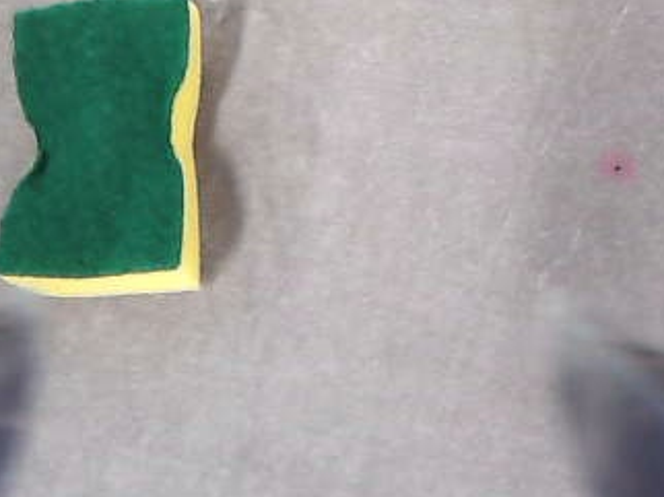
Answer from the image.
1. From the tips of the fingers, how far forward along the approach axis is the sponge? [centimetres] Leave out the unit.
17.3
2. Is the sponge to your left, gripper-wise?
yes
